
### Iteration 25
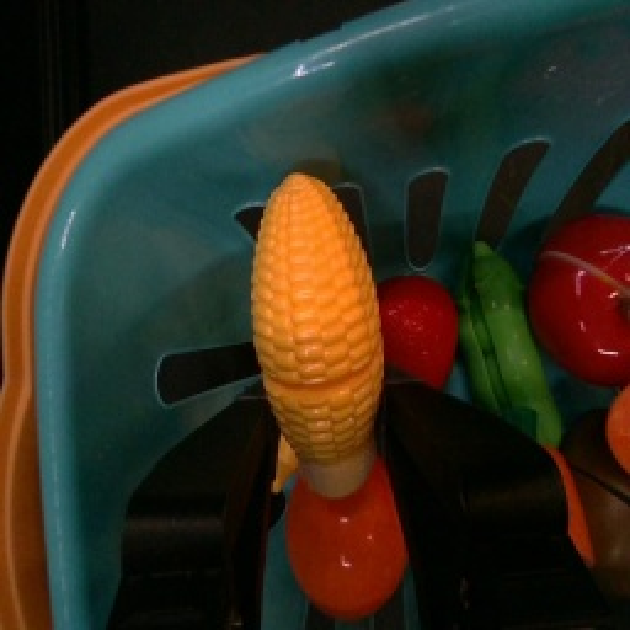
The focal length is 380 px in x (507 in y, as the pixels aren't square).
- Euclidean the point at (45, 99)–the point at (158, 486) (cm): 28
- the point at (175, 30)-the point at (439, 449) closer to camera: point at (439, 449)

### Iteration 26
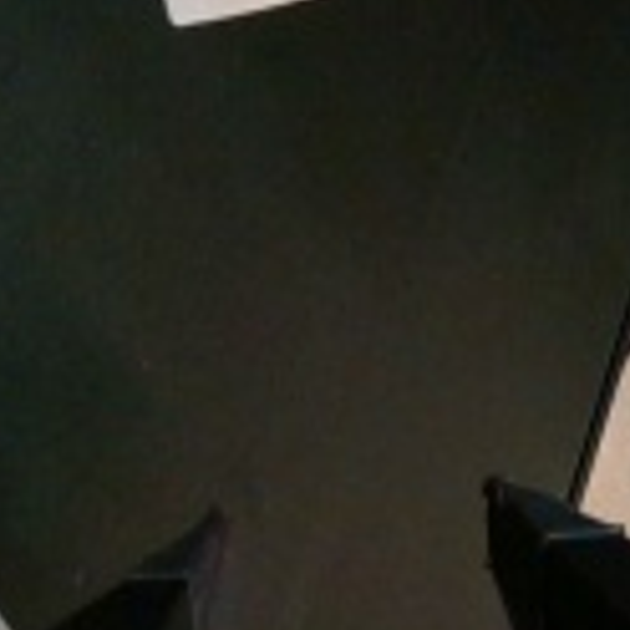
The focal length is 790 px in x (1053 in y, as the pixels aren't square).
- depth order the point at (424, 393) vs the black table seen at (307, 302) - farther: point at (424, 393)
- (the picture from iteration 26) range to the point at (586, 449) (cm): 32
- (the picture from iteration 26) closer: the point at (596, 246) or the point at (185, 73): point at (185, 73)
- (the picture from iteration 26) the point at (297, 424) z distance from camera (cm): 22
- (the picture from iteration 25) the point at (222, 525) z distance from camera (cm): 7
